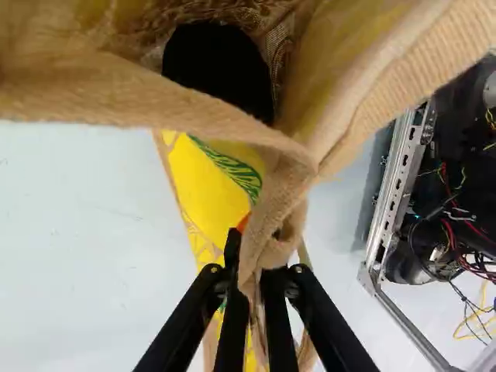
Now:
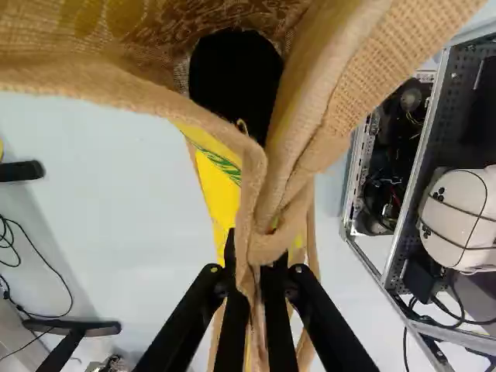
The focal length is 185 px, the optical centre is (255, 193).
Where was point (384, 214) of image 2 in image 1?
[432, 259]
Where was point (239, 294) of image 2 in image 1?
on the gripper
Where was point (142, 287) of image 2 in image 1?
out of view
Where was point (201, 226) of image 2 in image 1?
[150, 294]
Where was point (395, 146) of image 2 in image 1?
[462, 163]
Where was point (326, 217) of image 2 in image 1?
[335, 253]
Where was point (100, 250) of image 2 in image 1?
out of view
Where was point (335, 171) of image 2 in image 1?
[351, 194]
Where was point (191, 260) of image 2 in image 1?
[141, 341]
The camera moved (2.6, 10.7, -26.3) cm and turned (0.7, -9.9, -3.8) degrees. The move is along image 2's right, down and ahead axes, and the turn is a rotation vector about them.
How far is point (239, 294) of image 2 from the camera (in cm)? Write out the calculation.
Same point in image 1: it moves with the camera, so can't triangulate
Depth by eye ≈ 10.8 cm
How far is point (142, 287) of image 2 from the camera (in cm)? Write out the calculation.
Same point in image 1: out of view, so can't triangulate
Depth by eye ≈ 87.7 cm
